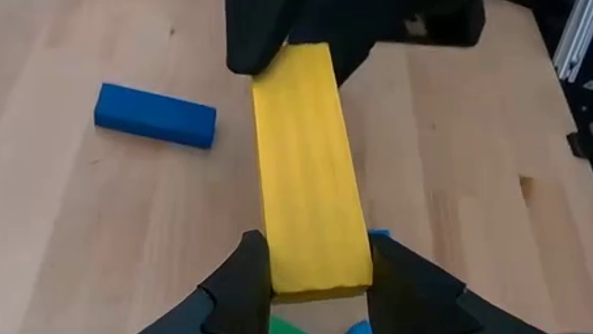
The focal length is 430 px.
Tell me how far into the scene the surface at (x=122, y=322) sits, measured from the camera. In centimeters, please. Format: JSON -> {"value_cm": 20.4}
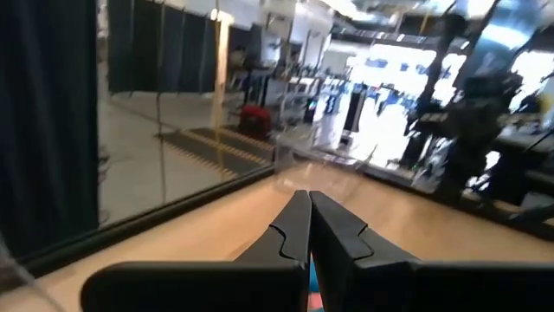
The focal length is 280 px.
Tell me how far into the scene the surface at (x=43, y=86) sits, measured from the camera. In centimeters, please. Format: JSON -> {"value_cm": 107.6}
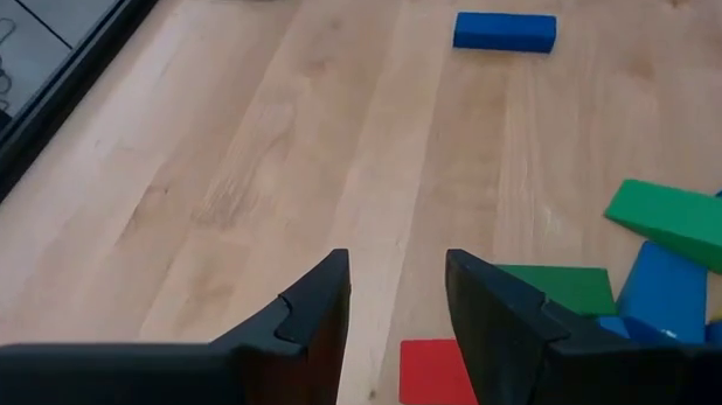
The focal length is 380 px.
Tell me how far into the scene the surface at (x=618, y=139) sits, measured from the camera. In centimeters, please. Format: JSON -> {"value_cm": 23.5}
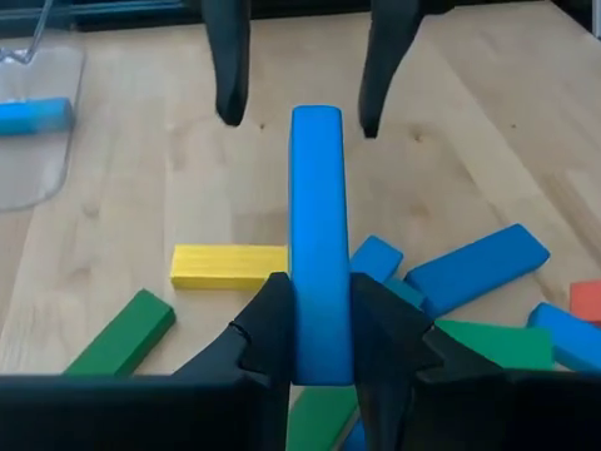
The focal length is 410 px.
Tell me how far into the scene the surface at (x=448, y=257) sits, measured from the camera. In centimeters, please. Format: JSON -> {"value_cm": 25.7}
